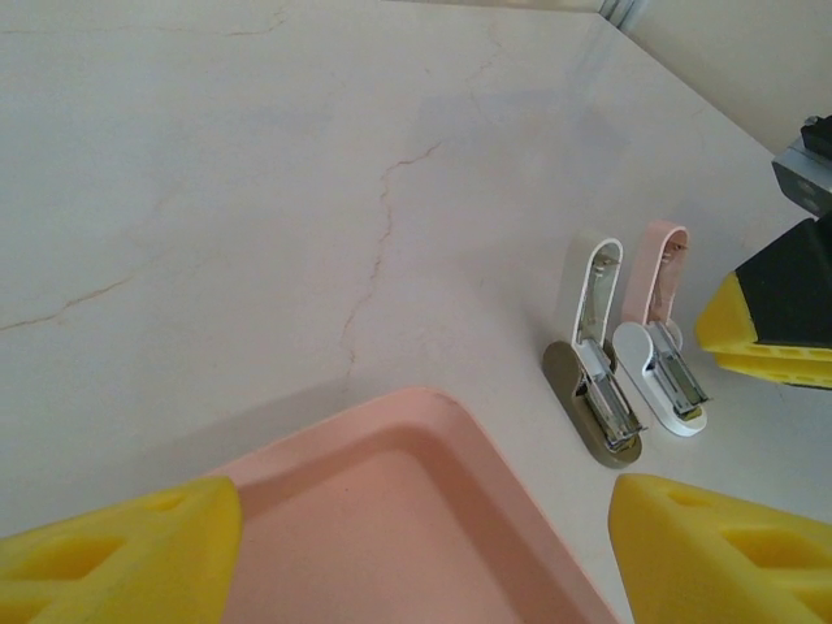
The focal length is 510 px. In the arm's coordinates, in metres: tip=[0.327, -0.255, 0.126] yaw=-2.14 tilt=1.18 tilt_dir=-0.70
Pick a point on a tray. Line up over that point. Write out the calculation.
Tray: pixel (429, 508)
Where the gripper would land: (328, 616)
Error right in the image ~ 0.036 m
Error up in the image ~ 0.040 m
Image right, in the arm's axes = (cos(yaw), sin(yaw)) = (cos(-2.14), sin(-2.14)) = (-0.539, -0.842)
Image up, in the arm's axes = (-sin(yaw), cos(yaw)) = (0.842, -0.539)
Move = error right * image right + error up * image up = 0.036 * (-0.539, -0.842) + 0.040 * (0.842, -0.539) = (0.014, -0.052) m
Target = tip + move = (0.327, -0.255) + (0.014, -0.052) = (0.341, -0.307) m
Length of the move = sqrt(0.014**2 + (-0.052)**2) = 0.054 m
Lined up before the move (within 0.02 m)? 0.054 >= 0.02, so no
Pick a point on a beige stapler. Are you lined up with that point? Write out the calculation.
Beige stapler: pixel (588, 341)
Where the gripper would land: (328, 616)
Error right in the image ~ 0.111 m
Error up in the image ~ 0.120 m
Image right, in the arm's axes = (cos(yaw), sin(yaw)) = (cos(-2.14), sin(-2.14)) = (-0.539, -0.842)
Image up, in the arm's axes = (-sin(yaw), cos(yaw)) = (0.842, -0.539)
Move = error right * image right + error up * image up = 0.111 * (-0.539, -0.842) + 0.120 * (0.842, -0.539) = (0.041, -0.158) m
Target = tip + move = (0.327, -0.255) + (0.041, -0.158) = (0.368, -0.413) m
Length of the move = sqrt(0.041**2 + (-0.158)**2) = 0.163 m
Lined up (within 0.02 m)? 0.163 >= 0.02, so no
